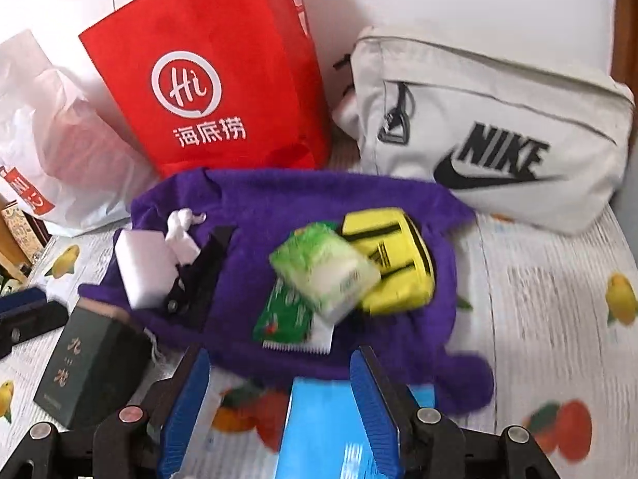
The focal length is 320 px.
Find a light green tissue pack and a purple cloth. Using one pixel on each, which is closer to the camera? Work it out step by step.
Light green tissue pack: at (331, 275), depth ≈ 22.5 cm
Purple cloth: at (268, 202), depth ≈ 36.7 cm
Comparison: 22.5 < 36.7
Closer to the camera: light green tissue pack
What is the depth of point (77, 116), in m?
0.338
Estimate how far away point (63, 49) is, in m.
0.338
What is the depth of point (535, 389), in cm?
17.8
